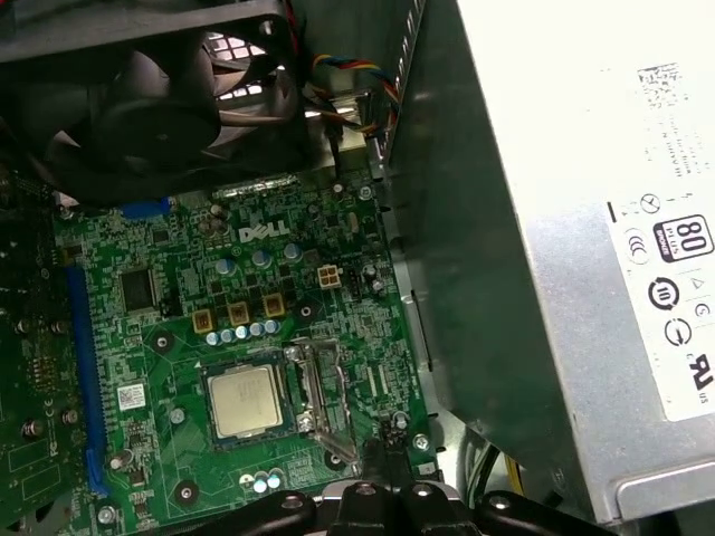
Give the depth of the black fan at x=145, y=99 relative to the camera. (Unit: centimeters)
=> 12.4
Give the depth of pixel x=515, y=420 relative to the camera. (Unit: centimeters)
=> 12.1
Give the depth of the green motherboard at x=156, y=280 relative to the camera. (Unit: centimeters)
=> 23.0
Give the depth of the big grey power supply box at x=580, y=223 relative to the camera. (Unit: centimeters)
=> 9.3
